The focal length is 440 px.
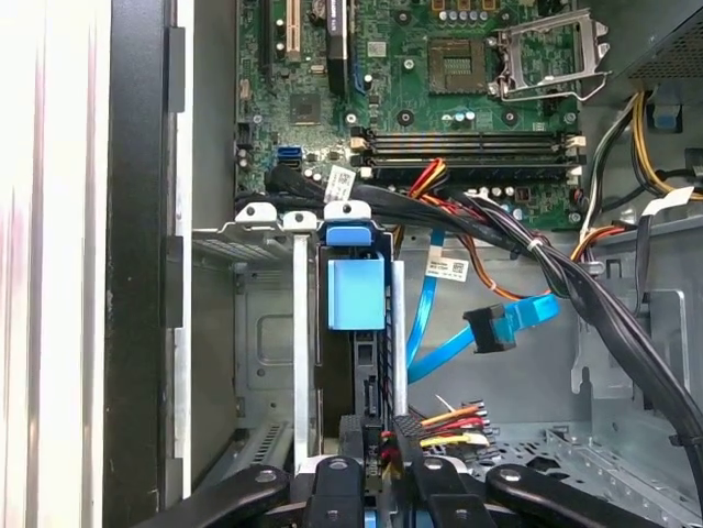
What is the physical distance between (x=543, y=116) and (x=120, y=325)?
30.6cm

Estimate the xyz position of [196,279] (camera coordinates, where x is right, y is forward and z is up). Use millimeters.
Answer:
(-82, 233, -6)

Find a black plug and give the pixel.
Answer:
(489,328)

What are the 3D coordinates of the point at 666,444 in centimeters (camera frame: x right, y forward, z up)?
(17.5, 23.8, -9.7)

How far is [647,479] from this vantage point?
0.794ft

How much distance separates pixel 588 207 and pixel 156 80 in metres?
0.286

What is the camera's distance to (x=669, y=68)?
27.4 cm

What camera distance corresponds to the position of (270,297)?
0.318 metres

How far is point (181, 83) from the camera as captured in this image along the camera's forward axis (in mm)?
157

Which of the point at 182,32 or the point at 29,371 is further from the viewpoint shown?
the point at 29,371

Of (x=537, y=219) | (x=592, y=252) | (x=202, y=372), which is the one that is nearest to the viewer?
(x=202, y=372)

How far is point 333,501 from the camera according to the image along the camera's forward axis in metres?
0.092

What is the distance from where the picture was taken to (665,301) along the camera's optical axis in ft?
0.811

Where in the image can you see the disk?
(368,380)

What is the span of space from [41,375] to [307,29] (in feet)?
1.056

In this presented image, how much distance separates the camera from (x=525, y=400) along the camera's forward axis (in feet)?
1.046

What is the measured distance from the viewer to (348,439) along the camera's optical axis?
0.143m

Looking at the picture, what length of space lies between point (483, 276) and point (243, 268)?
0.170 m

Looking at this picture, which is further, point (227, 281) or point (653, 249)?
point (227, 281)
